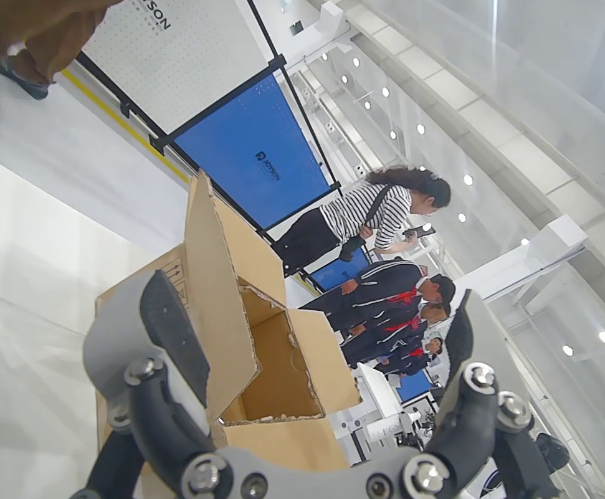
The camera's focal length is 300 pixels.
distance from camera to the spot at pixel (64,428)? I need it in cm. 29.4 centimetres
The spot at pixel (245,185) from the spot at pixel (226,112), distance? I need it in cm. 79.2 centimetres
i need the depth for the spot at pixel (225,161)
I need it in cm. 288.1 centimetres
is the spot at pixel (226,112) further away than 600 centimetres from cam No
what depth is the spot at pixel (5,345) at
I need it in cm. 29.2 centimetres
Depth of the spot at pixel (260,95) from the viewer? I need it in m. 2.514 metres
